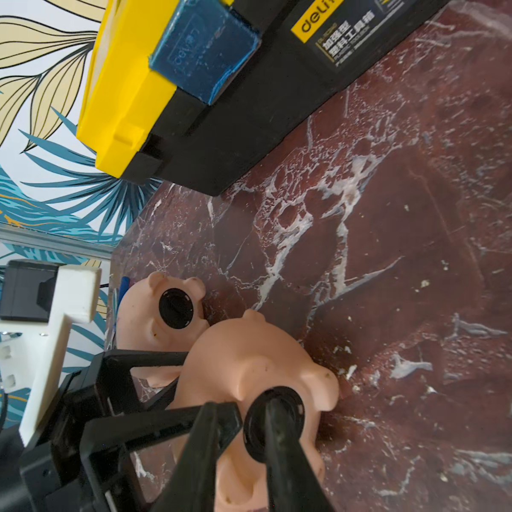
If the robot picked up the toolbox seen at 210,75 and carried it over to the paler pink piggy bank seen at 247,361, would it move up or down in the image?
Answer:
Down
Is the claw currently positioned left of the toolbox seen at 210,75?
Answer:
No
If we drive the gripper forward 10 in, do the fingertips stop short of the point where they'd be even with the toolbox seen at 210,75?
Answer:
No
